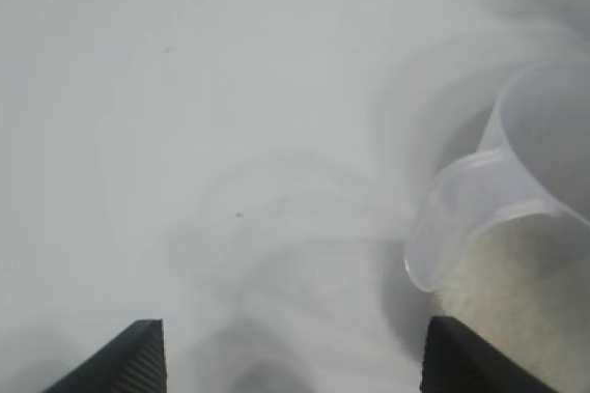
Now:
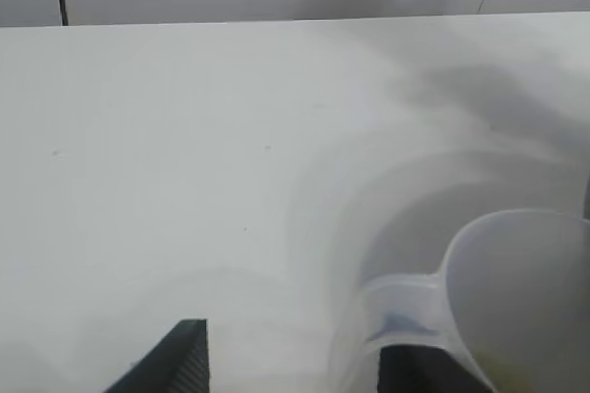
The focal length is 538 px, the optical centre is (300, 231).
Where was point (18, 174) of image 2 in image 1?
[123, 85]
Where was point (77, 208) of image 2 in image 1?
[173, 113]
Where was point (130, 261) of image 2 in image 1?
[218, 157]
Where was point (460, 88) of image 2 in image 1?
[536, 14]
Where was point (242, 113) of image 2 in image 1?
[317, 37]
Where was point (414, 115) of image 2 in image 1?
[486, 39]
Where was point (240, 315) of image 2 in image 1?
[312, 204]
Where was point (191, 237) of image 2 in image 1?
[270, 140]
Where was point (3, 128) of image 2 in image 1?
[108, 47]
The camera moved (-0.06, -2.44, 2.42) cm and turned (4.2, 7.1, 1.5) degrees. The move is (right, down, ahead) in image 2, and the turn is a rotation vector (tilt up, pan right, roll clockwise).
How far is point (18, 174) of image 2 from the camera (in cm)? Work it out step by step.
Same point in image 1: (123, 85)
Lens distortion: small
With the camera's turn undone = (123, 85) rotated by (-4.2, -7.1, -1.5) degrees = (46, 126)
Disparity in y = 126 - 174 = -48 px
Pixels from centre = 126 - 231 = -105 px
Depth = (focal length * move down - pixels from centre * move ahead) / disparity = (538 * (-2.44) - (-105) * 2.42) / (-48) = (-1312.72 - (-254.1)) / (-48) = -1058.62 / (-48) = 22.1 cm
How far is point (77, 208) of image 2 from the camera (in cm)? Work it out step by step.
Same point in image 1: (173, 113)
Lens distortion: small
With the camera's turn undone = (173, 113) rotated by (-4.2, -7.1, -1.5) degrees = (100, 154)
Disparity in y = 154 - 208 = -54 px
Pixels from centre = 154 - 231 = -77 px
Depth = (focal length * move down - pixels from centre * move ahead) / disparity = (538 * (-2.44) - (-77) * 2.42) / (-54) = (-1312.72 - (-186.34)) / (-54) = -1126.38 / (-54) = 20.9 cm
